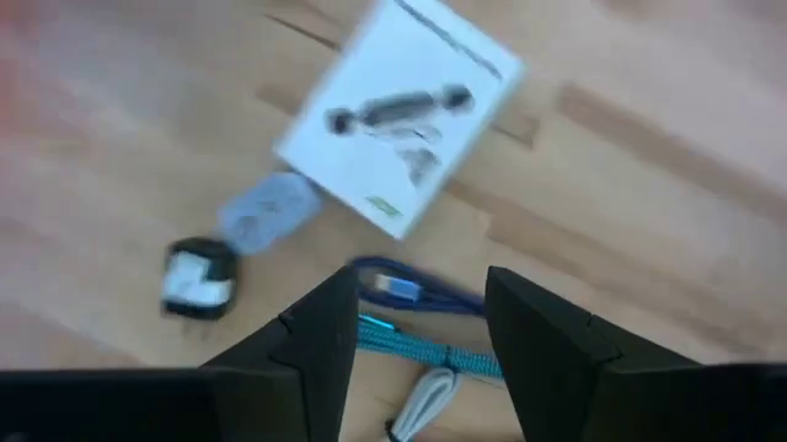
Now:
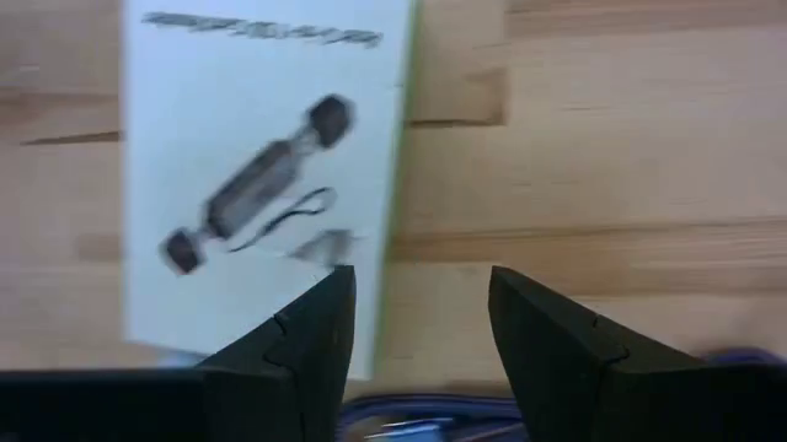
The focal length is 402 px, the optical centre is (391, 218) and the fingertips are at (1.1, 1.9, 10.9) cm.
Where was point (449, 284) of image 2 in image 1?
[463, 216]
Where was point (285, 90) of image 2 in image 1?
[442, 71]
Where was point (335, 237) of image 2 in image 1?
[425, 156]
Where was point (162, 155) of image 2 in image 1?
[361, 67]
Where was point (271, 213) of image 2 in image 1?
[401, 125]
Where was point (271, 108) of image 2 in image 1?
[430, 75]
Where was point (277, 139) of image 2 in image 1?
[426, 91]
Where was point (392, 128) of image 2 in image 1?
[484, 119]
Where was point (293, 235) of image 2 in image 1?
[406, 142]
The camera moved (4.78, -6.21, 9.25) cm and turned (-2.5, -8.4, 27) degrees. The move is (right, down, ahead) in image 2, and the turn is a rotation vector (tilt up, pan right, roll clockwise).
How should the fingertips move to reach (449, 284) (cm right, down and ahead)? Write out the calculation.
Same point in image 1: (463, 216)
Lens distortion: small
With the camera's turn undone = (463, 216) rotated by (2.5, 8.4, -27) degrees = (511, 151)
Shift in y = 151 - 284 = -133 px
Pixels from centre = 151 - 218 = -67 px
Depth = (focal length × move down - pixels from centre × move ahead) / shift = (402 × (-6.21) - (-67) × 9.25) / (-133) = (-2496.42 - (-619.75)) / (-133) = -1876.67 / (-133) = 14.1 cm
Right of the camera = (x - centre x) × depth / focal length = (449 - 391) × 14.1 / 402 = 2.0 cm
Down from the camera = (y - centre y) × depth / focal length = (284 - 218) × 14.1 / 402 = 2.3 cm
From the fingertips = (right, down, depth) - fingertips = (2.0, 2.3, 14.1) - (1.1, 1.9, 10.9) = (0.9, 0.4, 3.2) cm
If I closed now, would that point be between the fingertips? no
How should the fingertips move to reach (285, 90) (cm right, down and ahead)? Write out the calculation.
Same point in image 1: (442, 71)
Lens distortion: small
With the camera's turn undone = (442, 71) rotated by (2.5, 8.4, -27) degrees = (423, 27)
Shift in x = 423 - 285 = 138 px
Pixels from centre = 423 - 391 = 32 px
Depth = (focal length × move right - pixels from centre × move ahead) / shift = (402 × 4.78 - 32 × 9.25) / 138 = (1921.56 - 296) / 138 = 1625.56 / 138 = 11.8 cm
Right of the camera = (x - centre x) × depth / focal length = (285 - 391) × 11.8 / 402 = -3.1 cm
Down from the camera = (y - centre y) × depth / focal length = (90 - 218) × 11.8 / 402 = -3.8 cm
From the fingertips = (right, down, depth) - fingertips = (-3.1, -3.8, 11.8) - (1.1, 1.9, 10.9) = (-4.2, -5.7, 0.9) cm
If I closed now, would that point be between the fingertips? no
